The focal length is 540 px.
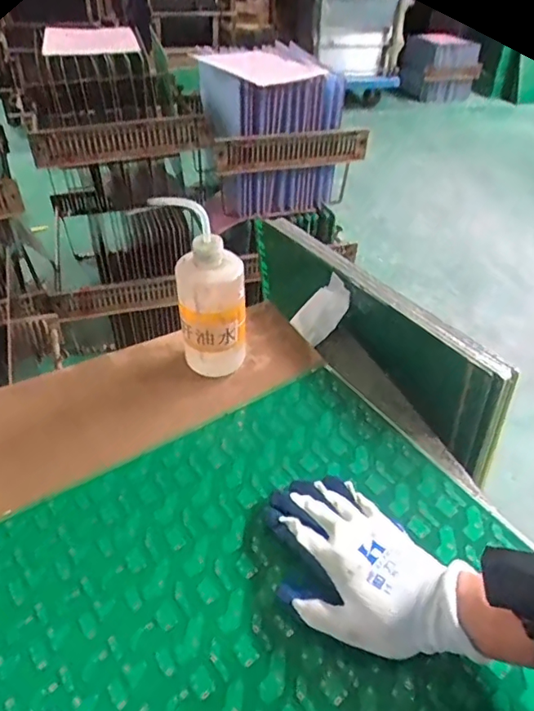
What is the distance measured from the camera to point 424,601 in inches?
15.38

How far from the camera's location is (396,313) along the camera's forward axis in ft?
2.082

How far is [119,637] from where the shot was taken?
1.348 ft

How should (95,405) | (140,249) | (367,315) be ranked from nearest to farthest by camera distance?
(95,405), (367,315), (140,249)

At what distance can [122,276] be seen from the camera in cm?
143.8

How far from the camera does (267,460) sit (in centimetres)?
54.9

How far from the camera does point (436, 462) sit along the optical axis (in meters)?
0.561

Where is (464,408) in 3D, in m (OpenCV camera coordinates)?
(0.226, 0.061, 0.617)

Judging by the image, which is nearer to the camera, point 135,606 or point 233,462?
point 135,606

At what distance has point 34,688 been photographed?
381mm

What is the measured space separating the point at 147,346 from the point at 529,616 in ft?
1.646

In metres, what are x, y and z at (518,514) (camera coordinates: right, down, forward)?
(0.704, 0.446, 1.501)

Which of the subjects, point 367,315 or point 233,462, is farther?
point 367,315

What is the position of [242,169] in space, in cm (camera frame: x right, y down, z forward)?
(-6.5, -48.7, 140.4)

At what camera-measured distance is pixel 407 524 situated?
19.72 inches

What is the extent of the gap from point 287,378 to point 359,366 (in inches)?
3.76

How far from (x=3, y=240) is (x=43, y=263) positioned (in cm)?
25.1

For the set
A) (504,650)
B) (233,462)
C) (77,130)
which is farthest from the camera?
(77,130)

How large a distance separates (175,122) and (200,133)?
65 mm

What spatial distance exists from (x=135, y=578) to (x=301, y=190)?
1248 mm

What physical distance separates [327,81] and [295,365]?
976 millimetres

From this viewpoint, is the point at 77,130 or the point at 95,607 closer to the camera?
the point at 95,607

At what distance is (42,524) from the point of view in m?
0.482
